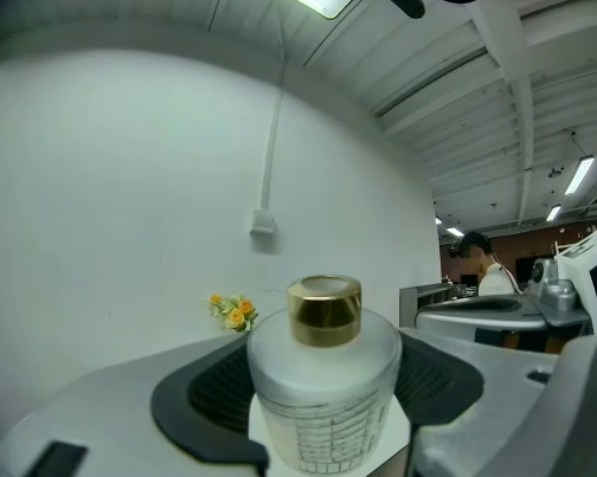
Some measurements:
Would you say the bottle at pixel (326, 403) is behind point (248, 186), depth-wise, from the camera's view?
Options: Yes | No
No
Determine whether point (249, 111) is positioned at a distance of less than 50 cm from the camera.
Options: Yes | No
No
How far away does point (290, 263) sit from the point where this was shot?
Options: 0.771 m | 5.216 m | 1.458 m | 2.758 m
0.771 m
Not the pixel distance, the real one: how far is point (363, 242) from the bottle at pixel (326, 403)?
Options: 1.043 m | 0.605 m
1.043 m
